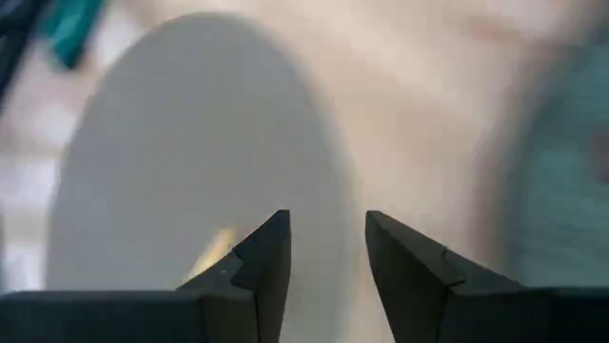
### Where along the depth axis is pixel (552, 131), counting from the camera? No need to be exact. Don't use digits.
One hundred twenty-two millimetres

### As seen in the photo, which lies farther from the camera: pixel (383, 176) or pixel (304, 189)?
Pixel (304, 189)

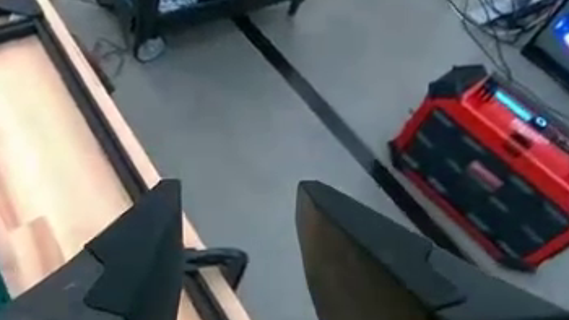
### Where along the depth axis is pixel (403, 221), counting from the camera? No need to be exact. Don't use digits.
One thousand seven hundred thirty-three millimetres

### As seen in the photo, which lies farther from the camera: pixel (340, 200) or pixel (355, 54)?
Pixel (355, 54)

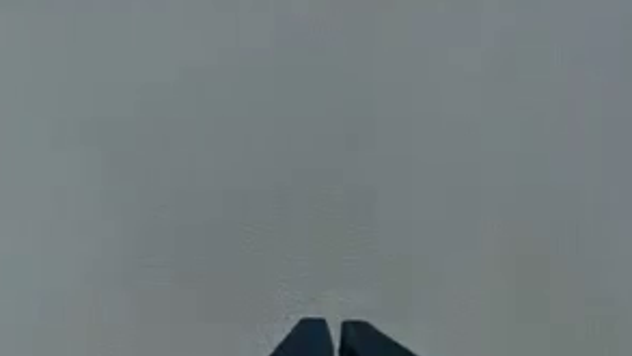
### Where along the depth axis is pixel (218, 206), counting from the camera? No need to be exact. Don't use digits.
Two hundred two millimetres

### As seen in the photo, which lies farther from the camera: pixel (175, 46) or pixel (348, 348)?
Pixel (175, 46)

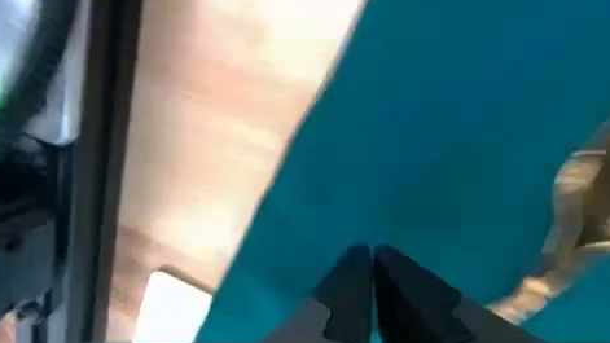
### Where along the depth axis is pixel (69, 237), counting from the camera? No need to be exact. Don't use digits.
One hundred eighteen millimetres

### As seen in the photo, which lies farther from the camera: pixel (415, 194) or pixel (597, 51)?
Pixel (415, 194)

